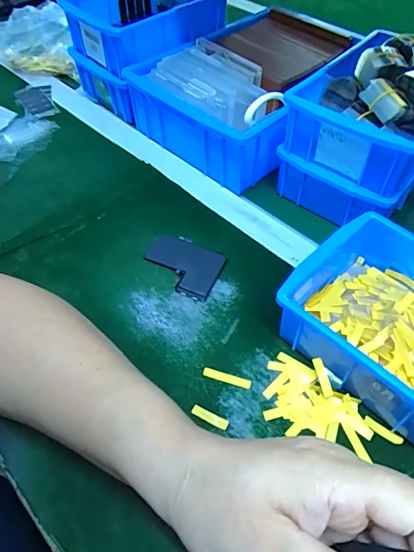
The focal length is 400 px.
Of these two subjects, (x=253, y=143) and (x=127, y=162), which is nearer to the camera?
(x=253, y=143)

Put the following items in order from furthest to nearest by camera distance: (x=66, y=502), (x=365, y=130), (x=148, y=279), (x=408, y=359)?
1. (x=148, y=279)
2. (x=365, y=130)
3. (x=408, y=359)
4. (x=66, y=502)

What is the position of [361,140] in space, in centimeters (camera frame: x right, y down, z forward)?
(13.5, -11.9, 35.3)

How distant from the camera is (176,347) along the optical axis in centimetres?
35.2

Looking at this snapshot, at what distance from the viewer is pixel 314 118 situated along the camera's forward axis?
369mm

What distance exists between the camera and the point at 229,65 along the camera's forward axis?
0.50 metres

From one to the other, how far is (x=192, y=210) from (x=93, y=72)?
25.7cm

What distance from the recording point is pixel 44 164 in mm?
522

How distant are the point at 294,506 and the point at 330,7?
3.156ft

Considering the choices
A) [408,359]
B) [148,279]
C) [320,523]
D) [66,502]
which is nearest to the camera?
[320,523]

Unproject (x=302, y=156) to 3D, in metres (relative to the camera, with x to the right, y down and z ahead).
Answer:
(0.097, -0.122, 0.414)

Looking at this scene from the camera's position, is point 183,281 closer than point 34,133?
Yes

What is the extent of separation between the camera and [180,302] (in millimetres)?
381

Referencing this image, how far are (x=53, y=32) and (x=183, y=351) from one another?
56.7 cm

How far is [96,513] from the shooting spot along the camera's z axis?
27.3 centimetres

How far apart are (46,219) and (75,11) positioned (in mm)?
285

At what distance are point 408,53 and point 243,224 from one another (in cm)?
24.4

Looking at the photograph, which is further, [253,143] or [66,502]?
[253,143]

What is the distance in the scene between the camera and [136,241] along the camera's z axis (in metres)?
0.43

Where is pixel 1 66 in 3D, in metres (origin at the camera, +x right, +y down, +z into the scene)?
(-0.352, -0.358, 0.690)

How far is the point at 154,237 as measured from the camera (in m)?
0.43

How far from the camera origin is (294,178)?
447mm

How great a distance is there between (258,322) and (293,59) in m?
0.42
